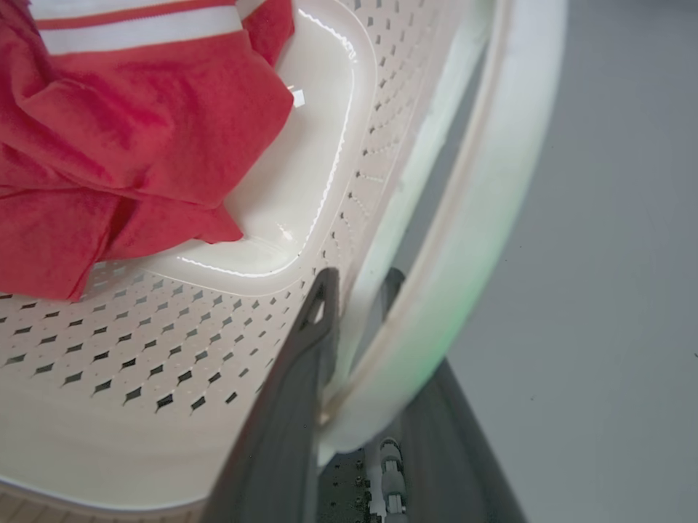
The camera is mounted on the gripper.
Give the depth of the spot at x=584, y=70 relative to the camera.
Roughly 37.9 cm.

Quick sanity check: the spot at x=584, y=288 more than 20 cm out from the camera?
Yes

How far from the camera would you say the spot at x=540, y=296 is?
Depth: 39.9 cm.

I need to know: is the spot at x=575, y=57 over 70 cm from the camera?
No

